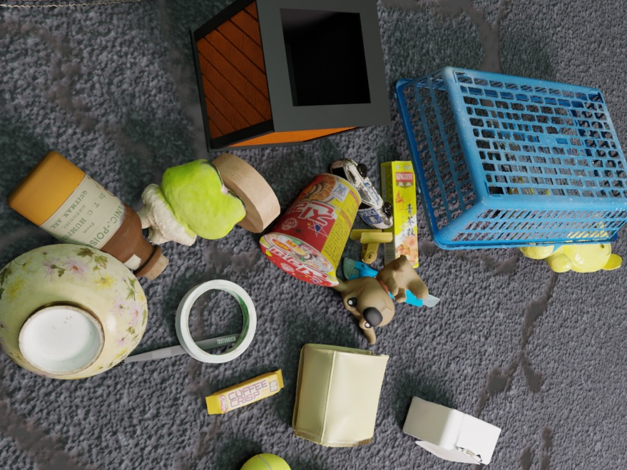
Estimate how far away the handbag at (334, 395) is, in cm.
82.3
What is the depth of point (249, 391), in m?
0.768
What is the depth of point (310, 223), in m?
0.746
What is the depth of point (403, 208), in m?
0.889
